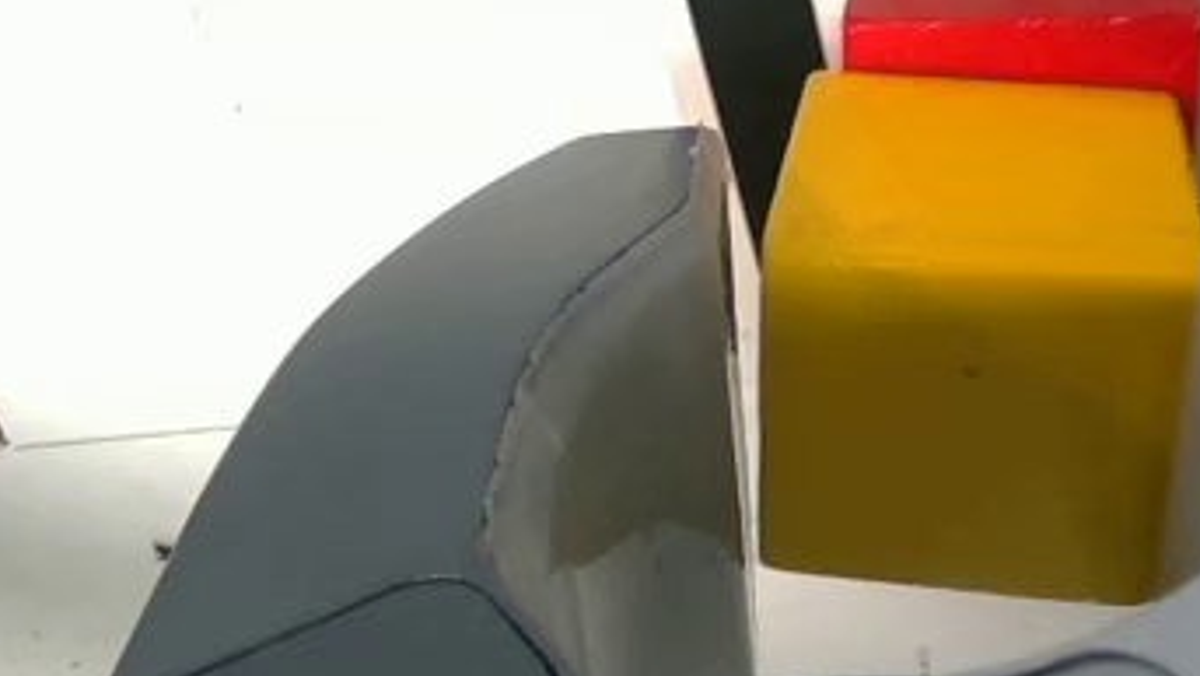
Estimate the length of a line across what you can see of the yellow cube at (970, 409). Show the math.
Actual size ≈ 5.1 cm
Edges: (956, 585), (996, 86)
Size in the image = √((996 − 956)² + (585 − 86)²) = 501 px
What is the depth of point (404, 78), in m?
0.213
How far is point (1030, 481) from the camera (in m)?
0.123
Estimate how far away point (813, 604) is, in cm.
25.5
